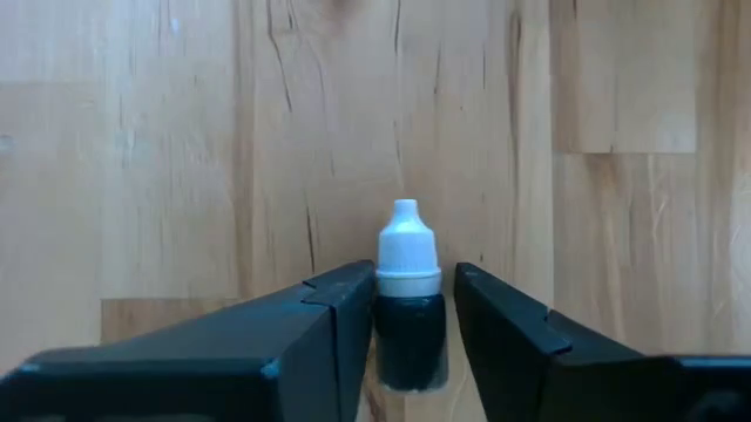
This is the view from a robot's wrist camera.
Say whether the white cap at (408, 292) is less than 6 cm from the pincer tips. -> Yes.
